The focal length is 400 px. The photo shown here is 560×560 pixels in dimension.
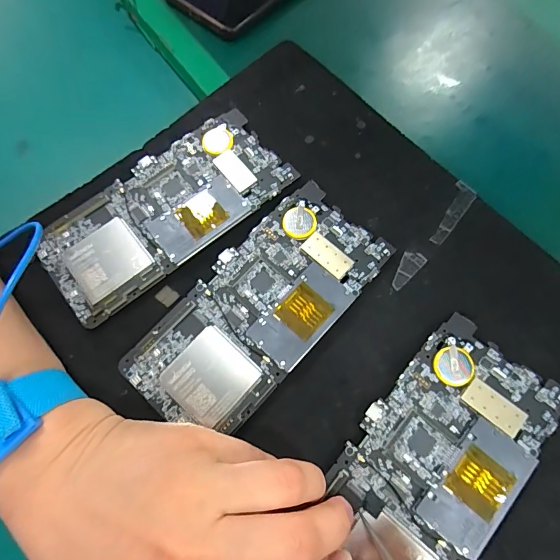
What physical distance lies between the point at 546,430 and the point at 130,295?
0.231 meters

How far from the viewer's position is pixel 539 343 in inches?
8.48

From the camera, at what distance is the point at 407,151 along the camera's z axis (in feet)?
0.835

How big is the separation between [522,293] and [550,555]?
12.8cm

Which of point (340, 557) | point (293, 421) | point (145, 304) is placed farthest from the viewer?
point (145, 304)

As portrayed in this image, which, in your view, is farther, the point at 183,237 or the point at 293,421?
the point at 183,237

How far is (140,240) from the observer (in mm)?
240

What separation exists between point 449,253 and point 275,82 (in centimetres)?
16.2

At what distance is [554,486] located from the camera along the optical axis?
197 mm

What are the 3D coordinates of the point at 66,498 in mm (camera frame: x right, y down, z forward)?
(-83, 85, 154)

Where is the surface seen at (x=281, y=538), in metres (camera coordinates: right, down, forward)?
(0.001, 0.096, 0.146)

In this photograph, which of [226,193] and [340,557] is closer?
[340,557]

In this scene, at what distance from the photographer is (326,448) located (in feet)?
0.675

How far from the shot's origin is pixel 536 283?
0.223m

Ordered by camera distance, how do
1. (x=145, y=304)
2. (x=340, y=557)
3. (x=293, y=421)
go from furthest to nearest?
1. (x=145, y=304)
2. (x=293, y=421)
3. (x=340, y=557)

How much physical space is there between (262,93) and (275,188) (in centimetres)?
7.4

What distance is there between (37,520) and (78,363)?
83 millimetres

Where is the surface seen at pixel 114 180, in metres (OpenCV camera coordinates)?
(-0.106, -0.063, 0.252)

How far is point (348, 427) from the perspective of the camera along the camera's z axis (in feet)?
0.684

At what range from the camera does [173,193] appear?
24.8 centimetres

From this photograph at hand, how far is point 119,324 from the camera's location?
230 millimetres

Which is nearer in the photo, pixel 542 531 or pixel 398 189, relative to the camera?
pixel 542 531

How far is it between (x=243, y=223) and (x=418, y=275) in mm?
108
